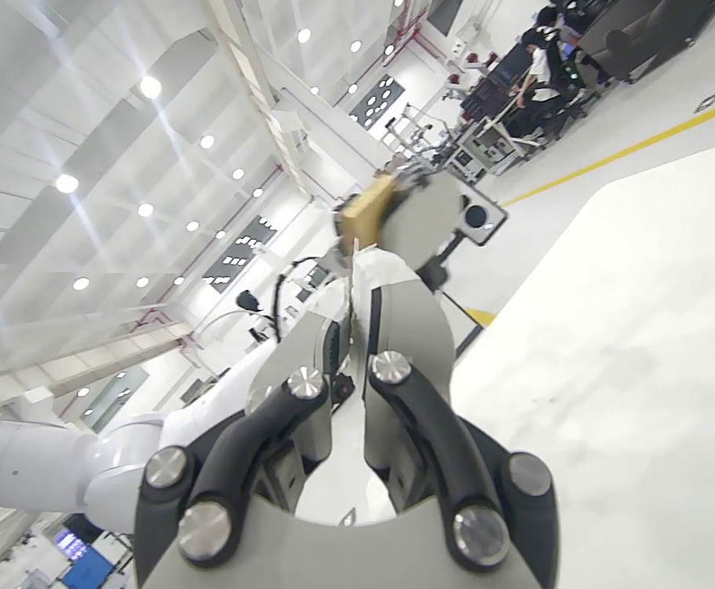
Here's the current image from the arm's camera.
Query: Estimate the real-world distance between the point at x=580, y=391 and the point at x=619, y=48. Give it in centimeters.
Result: 378 centimeters
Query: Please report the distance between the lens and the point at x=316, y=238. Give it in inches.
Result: 252 inches
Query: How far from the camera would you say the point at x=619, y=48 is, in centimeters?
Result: 291 centimeters
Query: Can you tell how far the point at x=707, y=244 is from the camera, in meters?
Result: 0.34 meters
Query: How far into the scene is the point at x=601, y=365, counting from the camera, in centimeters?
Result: 35 centimeters
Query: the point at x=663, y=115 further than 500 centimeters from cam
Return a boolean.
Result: false
